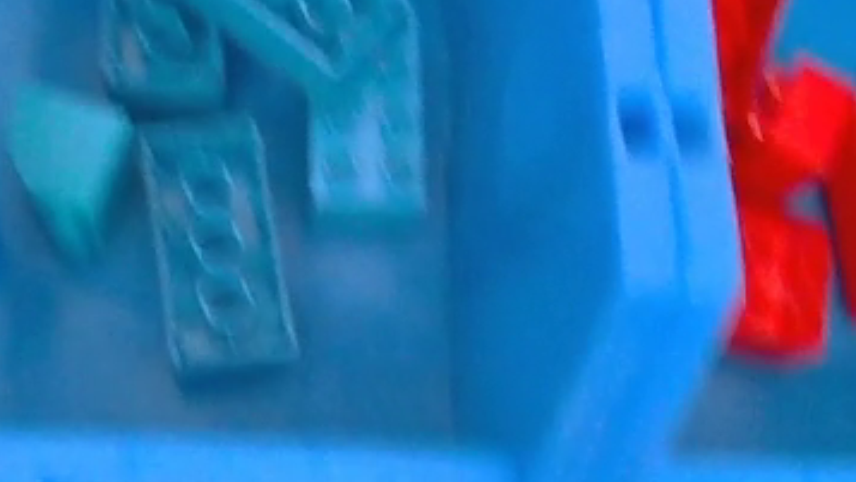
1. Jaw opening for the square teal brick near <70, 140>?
About 0.027 metres, judging by the image.
